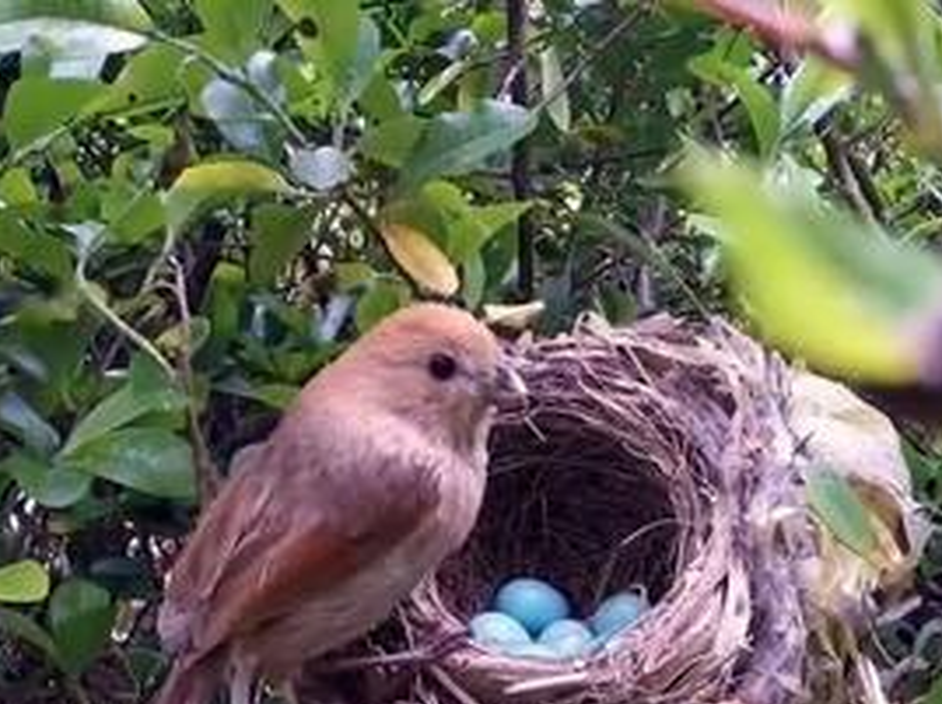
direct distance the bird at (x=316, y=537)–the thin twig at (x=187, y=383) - 11 centimeters
